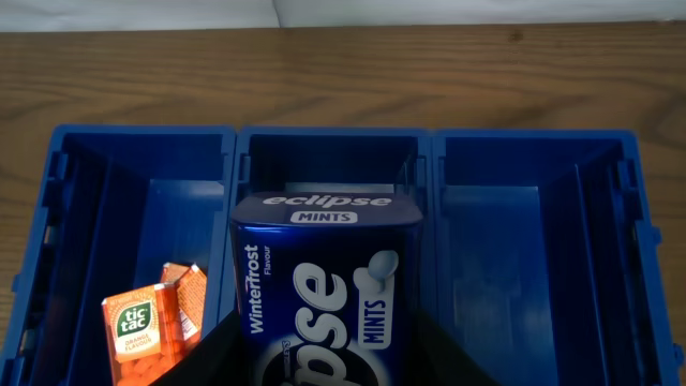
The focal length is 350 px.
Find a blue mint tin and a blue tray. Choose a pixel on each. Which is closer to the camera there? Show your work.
Blue mint tin: at (323, 280), depth ≈ 6.8 cm
Blue tray: at (536, 137), depth ≈ 17.5 cm
Comparison: 6.8 < 17.5
Answer: blue mint tin
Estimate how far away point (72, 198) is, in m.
0.187
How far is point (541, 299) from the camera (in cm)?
23.0
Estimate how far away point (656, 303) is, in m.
0.153
